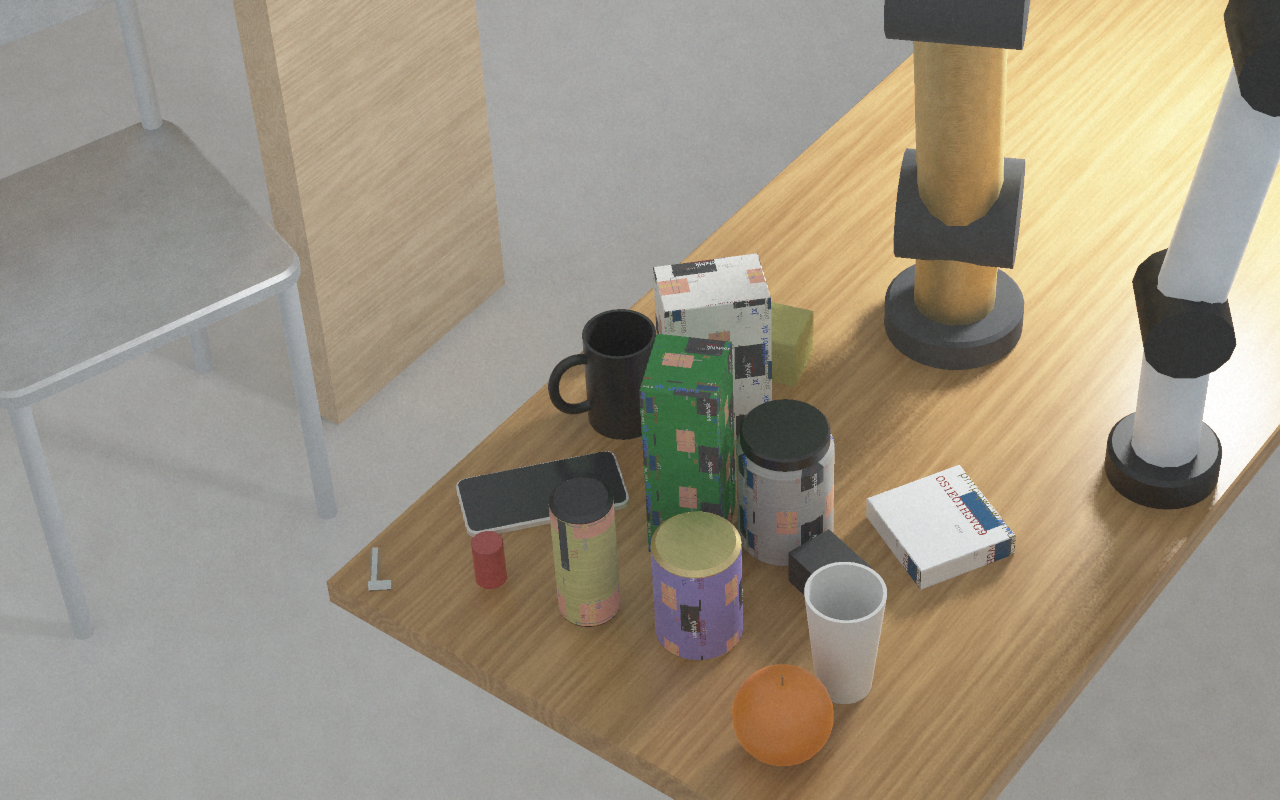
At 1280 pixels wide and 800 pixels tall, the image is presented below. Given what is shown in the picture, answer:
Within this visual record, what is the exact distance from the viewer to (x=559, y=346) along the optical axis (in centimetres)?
381.4

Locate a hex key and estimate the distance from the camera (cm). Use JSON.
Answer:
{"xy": [375, 573], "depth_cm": 217.9}

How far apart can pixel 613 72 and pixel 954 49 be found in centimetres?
235.0

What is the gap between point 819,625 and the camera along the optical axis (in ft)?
6.547

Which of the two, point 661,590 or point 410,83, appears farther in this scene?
point 410,83

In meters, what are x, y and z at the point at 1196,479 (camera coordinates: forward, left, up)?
(2.185, -0.483, -0.069)

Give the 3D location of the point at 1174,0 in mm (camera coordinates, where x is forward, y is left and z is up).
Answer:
(2764, -586, 438)

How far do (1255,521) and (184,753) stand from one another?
4.885ft

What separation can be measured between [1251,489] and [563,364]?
62.62 inches

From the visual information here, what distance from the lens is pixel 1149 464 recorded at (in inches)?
86.53

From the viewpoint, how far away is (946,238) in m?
2.257

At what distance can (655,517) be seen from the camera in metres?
2.162

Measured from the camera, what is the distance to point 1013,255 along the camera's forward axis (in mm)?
2263

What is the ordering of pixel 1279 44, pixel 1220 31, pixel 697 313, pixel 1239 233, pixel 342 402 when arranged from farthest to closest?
1. pixel 342 402
2. pixel 1220 31
3. pixel 697 313
4. pixel 1239 233
5. pixel 1279 44

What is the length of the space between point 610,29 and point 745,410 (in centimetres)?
224.8

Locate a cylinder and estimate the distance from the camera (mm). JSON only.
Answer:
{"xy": [489, 559], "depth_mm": 2145}

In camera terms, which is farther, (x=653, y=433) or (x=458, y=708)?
(x=458, y=708)

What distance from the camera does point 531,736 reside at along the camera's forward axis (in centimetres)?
326.7

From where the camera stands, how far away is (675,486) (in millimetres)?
2131
